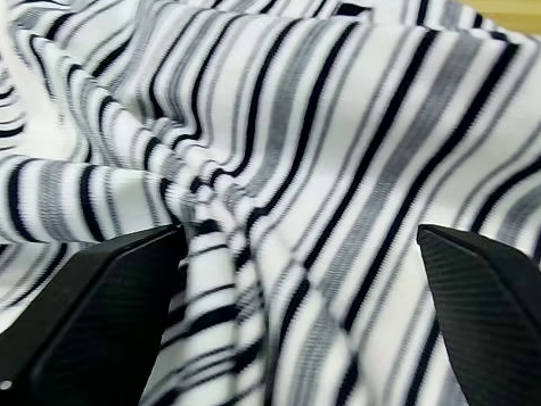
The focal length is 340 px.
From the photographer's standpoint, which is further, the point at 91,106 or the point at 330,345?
the point at 91,106

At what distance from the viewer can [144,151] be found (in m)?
0.116

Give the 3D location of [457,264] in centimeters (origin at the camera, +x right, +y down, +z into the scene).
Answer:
(4.2, 1.4, 7.4)

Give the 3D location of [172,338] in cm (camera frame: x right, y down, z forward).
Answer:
(-2.3, 3.2, 8.5)

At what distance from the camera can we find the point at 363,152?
0.107 m

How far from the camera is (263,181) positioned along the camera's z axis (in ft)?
0.370

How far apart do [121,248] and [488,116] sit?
10.2cm

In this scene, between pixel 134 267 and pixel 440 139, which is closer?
pixel 134 267

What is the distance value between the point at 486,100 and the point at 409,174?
1.18 inches

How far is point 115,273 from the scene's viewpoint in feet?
0.227

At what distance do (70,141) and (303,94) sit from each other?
0.084 metres

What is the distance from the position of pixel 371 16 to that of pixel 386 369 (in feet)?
0.430

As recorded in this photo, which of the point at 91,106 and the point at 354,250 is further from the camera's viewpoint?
the point at 91,106

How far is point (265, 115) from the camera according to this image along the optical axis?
113 mm

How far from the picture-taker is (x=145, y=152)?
116 mm

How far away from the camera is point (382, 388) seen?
78 millimetres

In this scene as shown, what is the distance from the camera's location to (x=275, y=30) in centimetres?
11.3

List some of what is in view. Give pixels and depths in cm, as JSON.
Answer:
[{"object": "shirt", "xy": [320, 114], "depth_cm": 10.7}]
